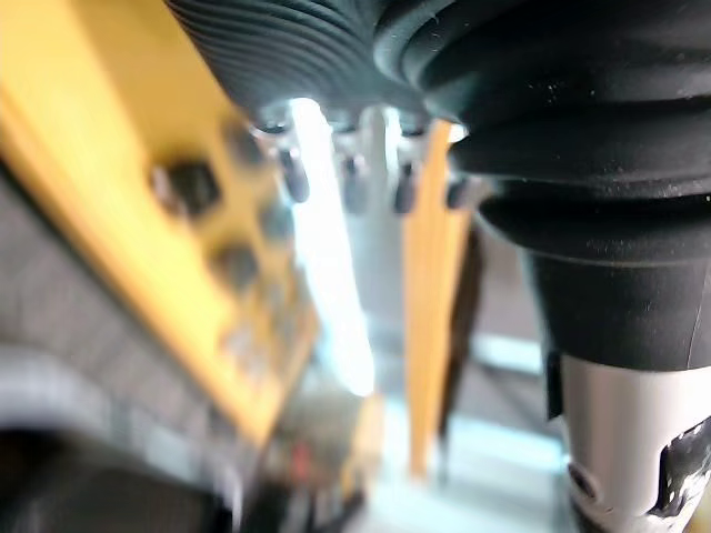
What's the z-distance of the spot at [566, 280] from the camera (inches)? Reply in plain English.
The range from the camera to the spot at [566, 280] is 2.8 inches.

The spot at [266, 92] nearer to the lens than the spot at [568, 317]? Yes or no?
no

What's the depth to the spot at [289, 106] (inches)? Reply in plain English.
The range from the camera to the spot at [289, 106] is 4.3 inches.

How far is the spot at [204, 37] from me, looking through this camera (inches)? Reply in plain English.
Measured from the camera, the spot at [204, 37] is 3.4 inches away.

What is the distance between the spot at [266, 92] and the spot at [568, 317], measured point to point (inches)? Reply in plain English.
The actual distance between the spot at [266, 92] and the spot at [568, 317] is close to 4.1 inches.

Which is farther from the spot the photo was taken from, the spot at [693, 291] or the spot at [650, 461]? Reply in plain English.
Between the spot at [693, 291] and the spot at [650, 461], the one lying at greater depth is the spot at [650, 461].

